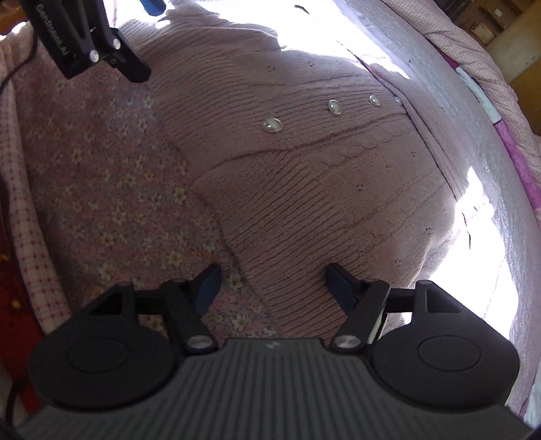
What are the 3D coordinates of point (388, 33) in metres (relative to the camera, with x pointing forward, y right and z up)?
(0.437, 0.266, 0.403)

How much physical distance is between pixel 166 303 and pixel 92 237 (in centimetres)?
10.2

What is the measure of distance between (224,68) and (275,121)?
0.210ft

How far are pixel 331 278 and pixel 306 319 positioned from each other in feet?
0.143

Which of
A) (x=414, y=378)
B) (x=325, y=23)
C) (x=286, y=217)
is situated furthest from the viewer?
(x=325, y=23)

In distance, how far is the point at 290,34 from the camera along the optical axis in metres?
0.230

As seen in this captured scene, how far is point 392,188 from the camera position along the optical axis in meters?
0.187

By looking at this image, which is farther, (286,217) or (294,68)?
(294,68)

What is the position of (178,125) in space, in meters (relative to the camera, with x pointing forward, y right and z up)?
(0.165, -0.068, 0.058)

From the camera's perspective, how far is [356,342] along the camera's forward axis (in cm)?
5.5

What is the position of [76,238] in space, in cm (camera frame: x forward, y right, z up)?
(12.5, -12.8, -2.0)

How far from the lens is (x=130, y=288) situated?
0.077 metres

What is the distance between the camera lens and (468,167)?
0.960ft

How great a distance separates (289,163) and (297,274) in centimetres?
7.0

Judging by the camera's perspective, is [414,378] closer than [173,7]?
Yes

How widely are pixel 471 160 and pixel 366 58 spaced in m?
0.236

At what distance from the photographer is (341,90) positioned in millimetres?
211

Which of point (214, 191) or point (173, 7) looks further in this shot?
point (173, 7)

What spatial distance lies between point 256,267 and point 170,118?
12.2cm

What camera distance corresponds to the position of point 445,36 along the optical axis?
2.180 feet

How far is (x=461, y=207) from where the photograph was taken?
0.234m

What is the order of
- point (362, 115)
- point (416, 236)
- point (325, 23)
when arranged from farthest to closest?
point (325, 23) > point (362, 115) > point (416, 236)

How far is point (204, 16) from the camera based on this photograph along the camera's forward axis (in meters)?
0.188
